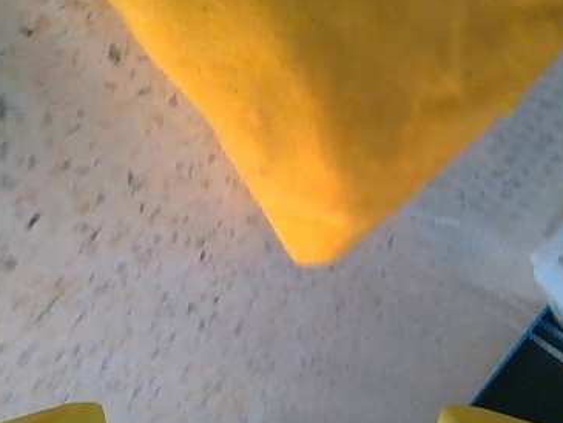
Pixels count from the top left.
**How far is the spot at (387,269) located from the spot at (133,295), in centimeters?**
~14.7 centimeters

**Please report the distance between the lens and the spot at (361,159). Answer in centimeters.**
~15.0 centimeters

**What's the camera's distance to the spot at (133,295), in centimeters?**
~17.2 centimeters

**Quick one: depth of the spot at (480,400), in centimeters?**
~65.1 centimeters

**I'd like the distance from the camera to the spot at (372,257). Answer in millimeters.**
~267 millimeters

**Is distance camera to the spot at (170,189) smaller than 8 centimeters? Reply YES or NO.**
NO

